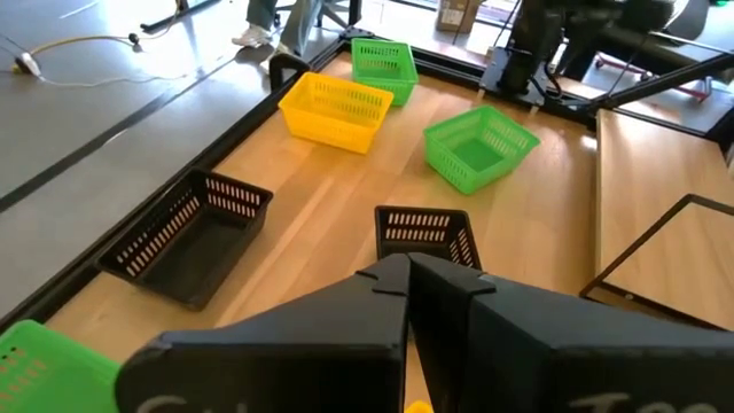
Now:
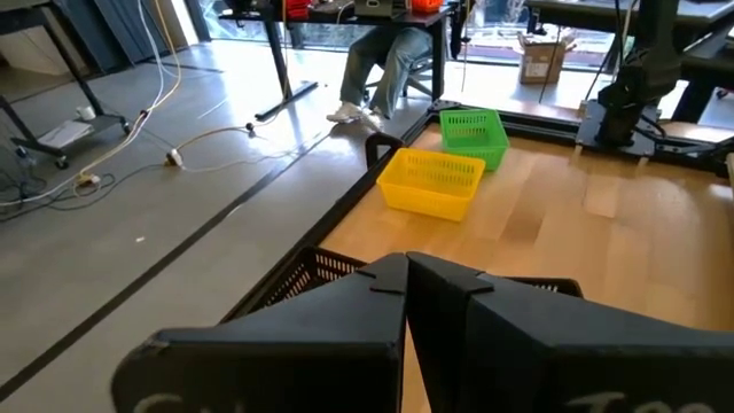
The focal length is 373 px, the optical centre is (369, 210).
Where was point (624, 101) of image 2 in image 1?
[525, 49]
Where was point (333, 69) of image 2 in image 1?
out of view
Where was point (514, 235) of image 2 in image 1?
[415, 170]
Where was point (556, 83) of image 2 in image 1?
[468, 33]
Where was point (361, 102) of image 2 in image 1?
[271, 27]
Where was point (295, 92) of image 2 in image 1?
[192, 4]
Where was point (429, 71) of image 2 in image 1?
[346, 3]
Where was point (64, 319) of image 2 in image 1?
out of view
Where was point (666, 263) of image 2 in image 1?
[541, 201]
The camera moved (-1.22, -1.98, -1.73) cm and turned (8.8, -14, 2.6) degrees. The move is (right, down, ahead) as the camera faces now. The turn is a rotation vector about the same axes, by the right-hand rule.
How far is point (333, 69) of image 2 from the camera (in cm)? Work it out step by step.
Same point in image 1: out of view, so can't triangulate
Depth ≈ 406.5 cm
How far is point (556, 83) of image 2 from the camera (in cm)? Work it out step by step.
Same point in image 1: (468, 33)
Lens distortion: small
With the camera's turn undone = (468, 33) rotated by (-8.8, 14, -2.6) degrees = (557, 80)
Shift in y = 80 - 83 = -3 px, too small to triangulate
Depth ≈ 301.9 cm
